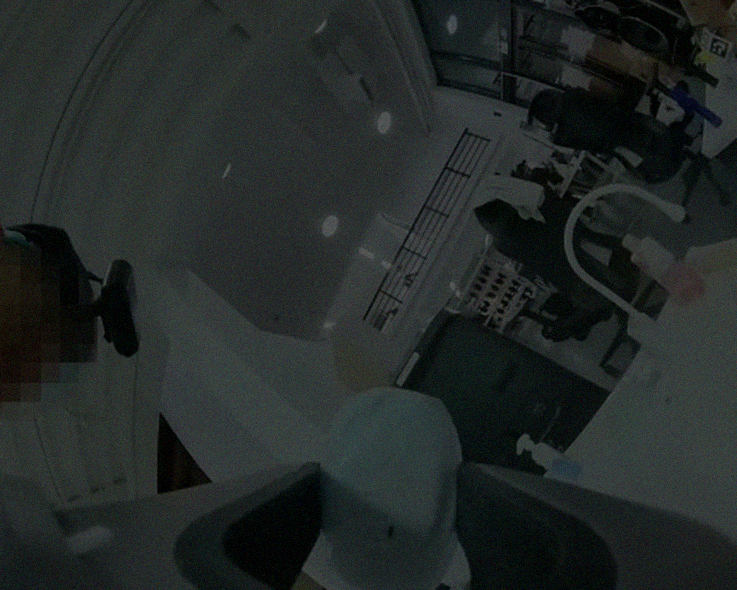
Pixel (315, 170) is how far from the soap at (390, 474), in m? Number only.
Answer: 5.68
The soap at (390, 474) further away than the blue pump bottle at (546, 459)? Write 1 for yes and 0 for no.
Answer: 0
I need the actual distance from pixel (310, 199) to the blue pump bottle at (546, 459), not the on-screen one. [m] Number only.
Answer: 5.62
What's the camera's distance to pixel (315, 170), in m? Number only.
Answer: 5.03
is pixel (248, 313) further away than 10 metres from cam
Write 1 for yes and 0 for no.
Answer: 0
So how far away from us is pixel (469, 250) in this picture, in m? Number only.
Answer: 5.71
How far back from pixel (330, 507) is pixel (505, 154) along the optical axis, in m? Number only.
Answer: 5.42
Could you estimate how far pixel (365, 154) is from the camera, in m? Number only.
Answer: 5.70
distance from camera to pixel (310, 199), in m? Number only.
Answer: 5.27
